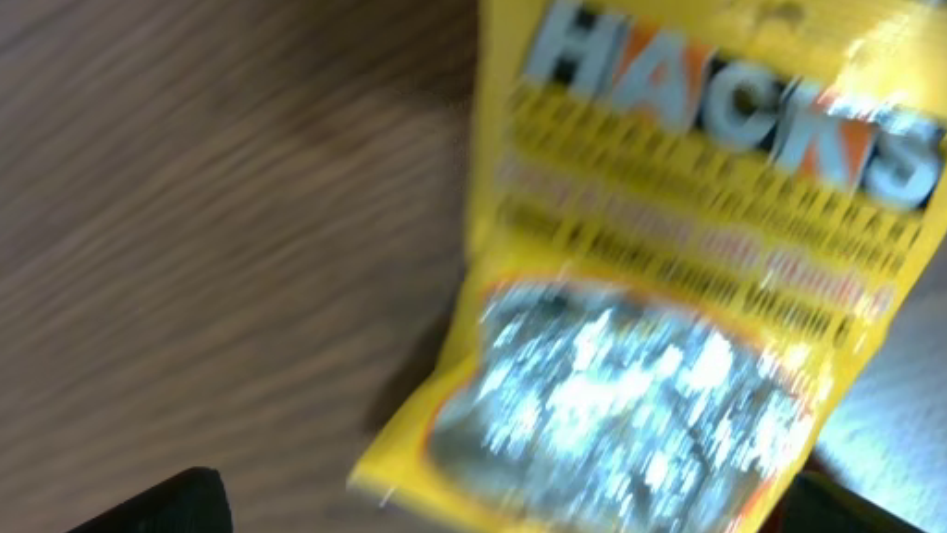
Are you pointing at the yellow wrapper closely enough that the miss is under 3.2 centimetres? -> no
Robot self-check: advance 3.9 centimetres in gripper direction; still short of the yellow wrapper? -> yes
